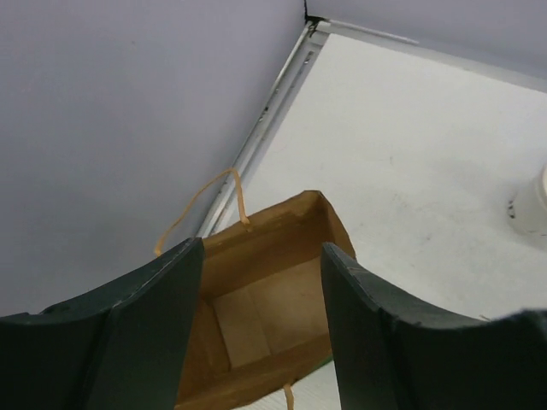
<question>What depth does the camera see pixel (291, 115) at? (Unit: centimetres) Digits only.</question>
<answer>58.8</answer>
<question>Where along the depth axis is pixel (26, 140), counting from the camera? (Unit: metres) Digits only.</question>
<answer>0.278</answer>
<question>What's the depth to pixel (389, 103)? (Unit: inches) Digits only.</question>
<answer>21.9</answer>
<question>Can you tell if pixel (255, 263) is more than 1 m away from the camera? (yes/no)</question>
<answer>no</answer>
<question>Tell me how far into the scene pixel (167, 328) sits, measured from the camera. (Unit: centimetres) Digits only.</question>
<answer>10.4</answer>
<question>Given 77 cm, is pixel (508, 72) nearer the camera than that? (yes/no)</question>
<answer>yes</answer>
